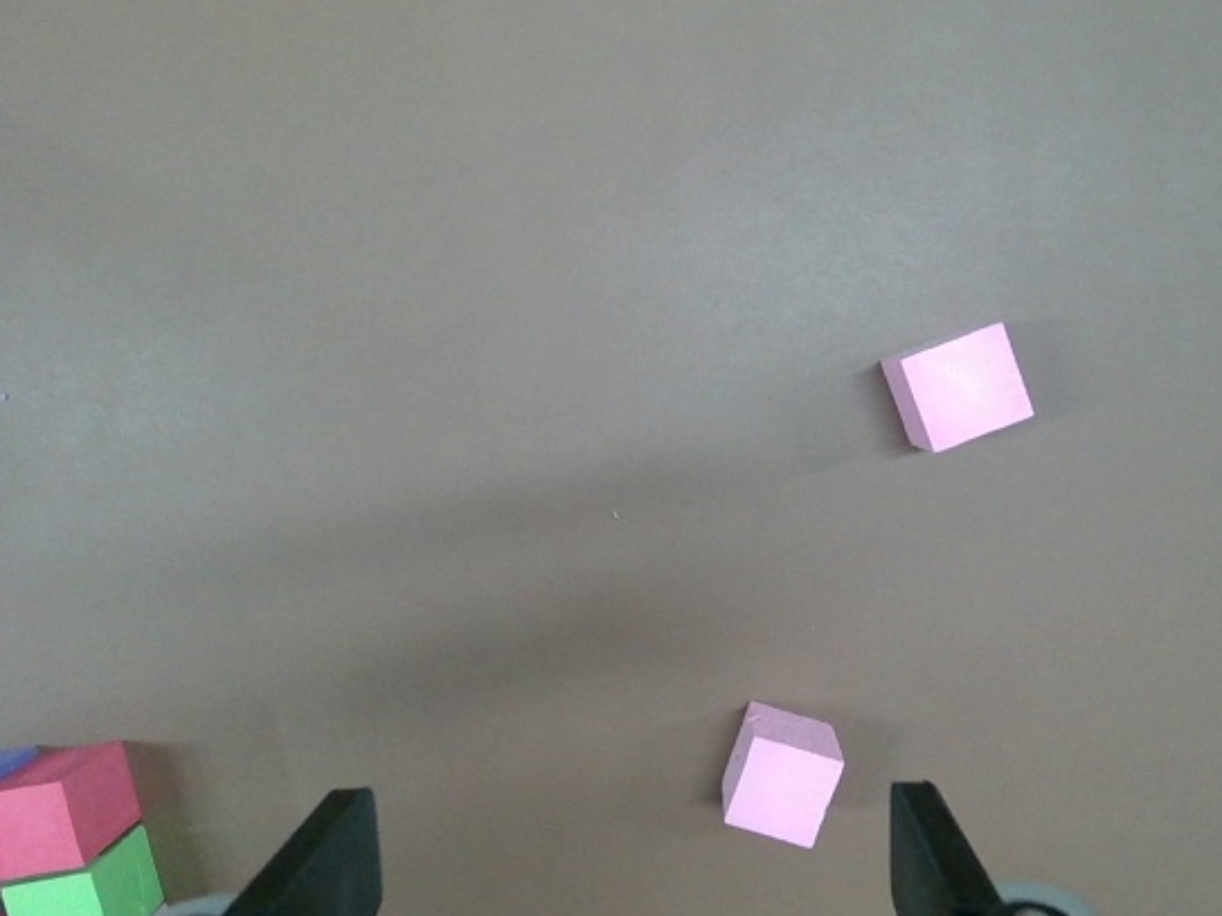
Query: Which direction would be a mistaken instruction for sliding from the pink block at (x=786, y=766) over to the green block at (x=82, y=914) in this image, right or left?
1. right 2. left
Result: 1
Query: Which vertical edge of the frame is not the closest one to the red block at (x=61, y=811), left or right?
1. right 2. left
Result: 1
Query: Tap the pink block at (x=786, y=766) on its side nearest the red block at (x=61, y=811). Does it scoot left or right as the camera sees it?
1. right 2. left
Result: 1
